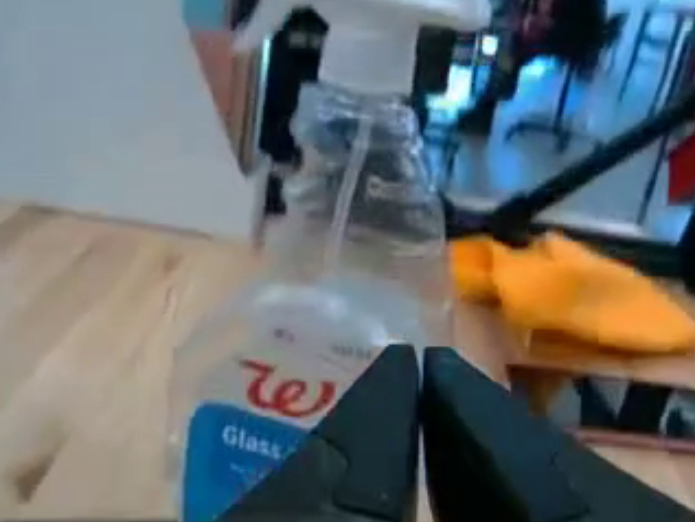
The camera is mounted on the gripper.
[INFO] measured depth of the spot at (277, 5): 24.8 cm
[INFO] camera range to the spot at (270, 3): 25.0 cm
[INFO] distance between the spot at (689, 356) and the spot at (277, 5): 48.2 cm
